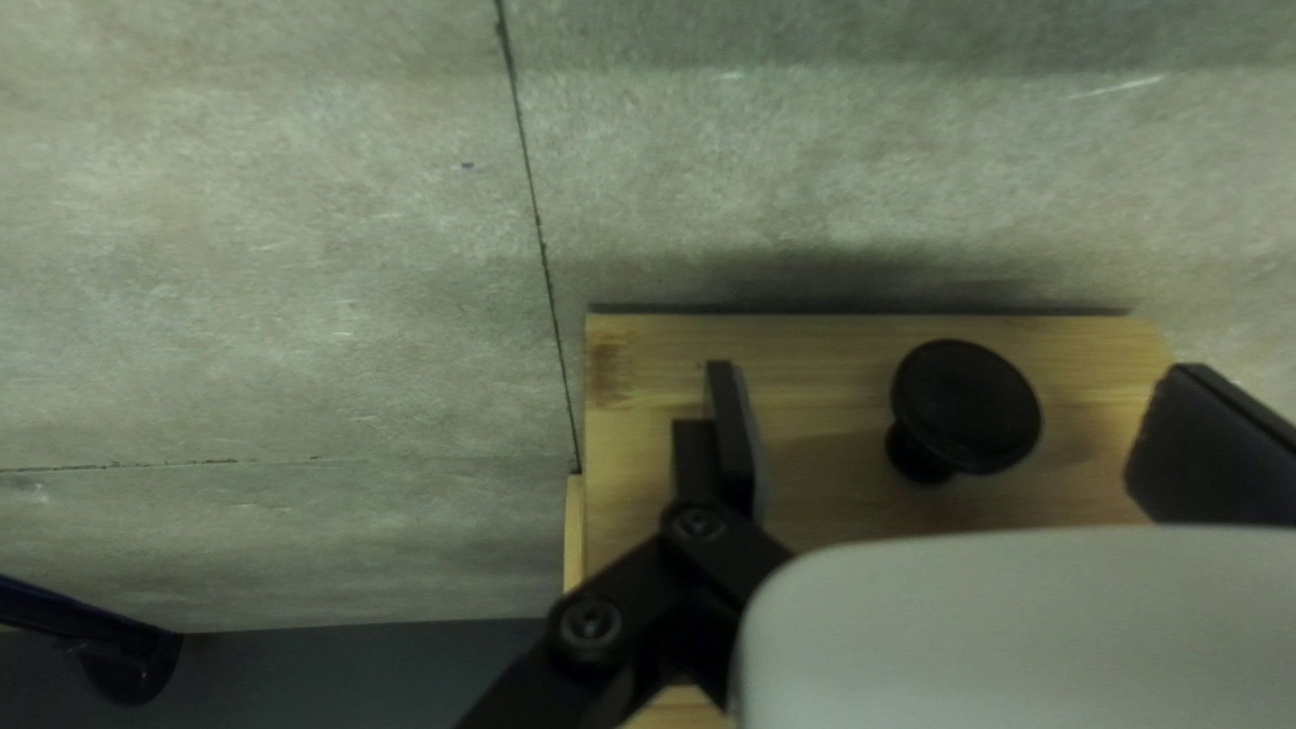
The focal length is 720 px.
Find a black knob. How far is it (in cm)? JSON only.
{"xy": [964, 405], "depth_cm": 15.5}
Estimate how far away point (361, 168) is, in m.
0.141
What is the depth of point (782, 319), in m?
0.182
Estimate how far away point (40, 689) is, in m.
0.516
